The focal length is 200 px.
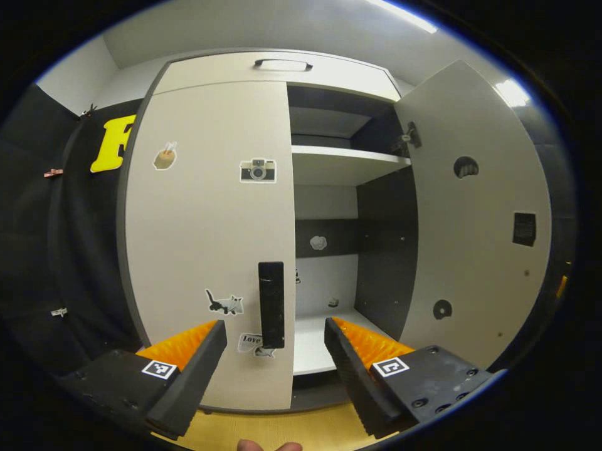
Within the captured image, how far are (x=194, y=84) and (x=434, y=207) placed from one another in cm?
48.8

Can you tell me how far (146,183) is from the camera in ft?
0.728

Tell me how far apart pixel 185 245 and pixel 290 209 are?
155mm

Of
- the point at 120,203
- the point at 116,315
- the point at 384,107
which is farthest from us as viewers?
the point at 116,315

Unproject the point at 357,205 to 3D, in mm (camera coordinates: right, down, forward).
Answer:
(177, -69, 602)

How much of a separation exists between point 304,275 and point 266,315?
0.357m

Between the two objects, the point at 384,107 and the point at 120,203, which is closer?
the point at 120,203

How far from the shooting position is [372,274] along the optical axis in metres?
0.516

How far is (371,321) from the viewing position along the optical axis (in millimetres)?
496

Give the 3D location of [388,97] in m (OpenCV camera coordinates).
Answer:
(0.202, -0.310, 0.318)

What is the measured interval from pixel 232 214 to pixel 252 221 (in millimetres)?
29

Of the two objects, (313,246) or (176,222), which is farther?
(313,246)

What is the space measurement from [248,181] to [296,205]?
12.33 inches

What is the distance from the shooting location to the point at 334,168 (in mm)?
407

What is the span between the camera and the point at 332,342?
0.119 metres

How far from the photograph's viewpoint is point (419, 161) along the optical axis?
310 millimetres

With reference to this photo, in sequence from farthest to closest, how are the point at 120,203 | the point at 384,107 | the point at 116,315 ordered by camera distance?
the point at 116,315
the point at 384,107
the point at 120,203

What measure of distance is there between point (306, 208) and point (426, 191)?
1.120 ft

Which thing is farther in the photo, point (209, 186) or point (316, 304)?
point (316, 304)

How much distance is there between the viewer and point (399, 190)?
0.393 metres

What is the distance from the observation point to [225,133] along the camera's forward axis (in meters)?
0.252

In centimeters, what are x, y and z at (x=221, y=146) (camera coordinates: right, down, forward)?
(-11.1, -13.1, 25.0)

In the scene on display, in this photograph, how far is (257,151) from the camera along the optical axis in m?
0.261
